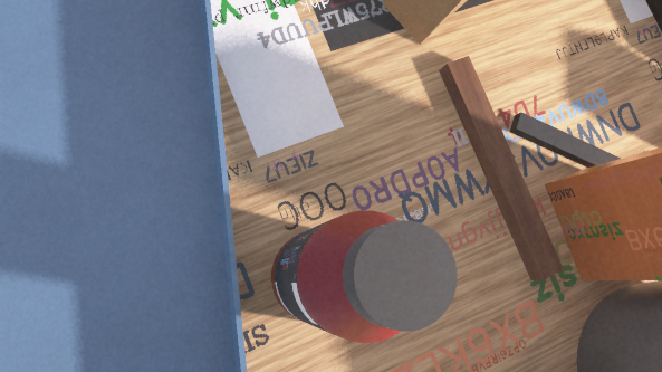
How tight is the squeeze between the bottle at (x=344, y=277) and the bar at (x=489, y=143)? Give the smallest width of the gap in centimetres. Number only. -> 8.3
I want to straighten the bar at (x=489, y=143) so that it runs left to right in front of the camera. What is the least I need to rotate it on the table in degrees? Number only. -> 67
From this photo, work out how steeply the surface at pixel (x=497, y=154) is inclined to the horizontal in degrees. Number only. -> 0
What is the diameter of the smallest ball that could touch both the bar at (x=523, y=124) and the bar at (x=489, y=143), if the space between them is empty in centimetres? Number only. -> 1.1
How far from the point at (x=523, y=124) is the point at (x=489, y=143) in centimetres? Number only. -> 2.7
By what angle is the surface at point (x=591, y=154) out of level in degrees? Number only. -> 1
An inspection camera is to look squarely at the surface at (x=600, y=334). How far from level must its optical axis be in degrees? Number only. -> 7
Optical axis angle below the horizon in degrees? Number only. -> 75
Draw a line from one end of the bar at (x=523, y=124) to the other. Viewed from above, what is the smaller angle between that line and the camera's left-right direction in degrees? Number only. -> 21
